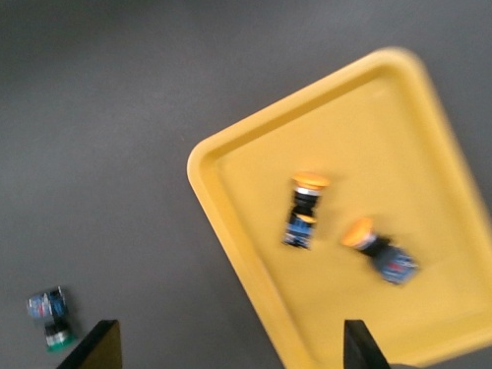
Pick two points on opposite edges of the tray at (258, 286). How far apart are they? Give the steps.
Physical size ~ 34.0 cm
Edges: (291, 95), (426, 365)
Size in pixels = sqrt((426 - 291)**2 + (365 - 95)**2) = 302 px
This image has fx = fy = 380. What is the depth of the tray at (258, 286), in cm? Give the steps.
Depth = focal length * physical size / size in pixels = 380 * 34.0 / 302 = 42.8 cm
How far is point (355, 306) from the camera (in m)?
0.46
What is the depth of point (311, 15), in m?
0.40
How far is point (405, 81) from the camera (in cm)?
38.3
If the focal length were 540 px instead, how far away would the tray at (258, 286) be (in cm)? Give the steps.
Depth = focal length * physical size / size in pixels = 540 * 34.0 / 302 = 60.8 cm
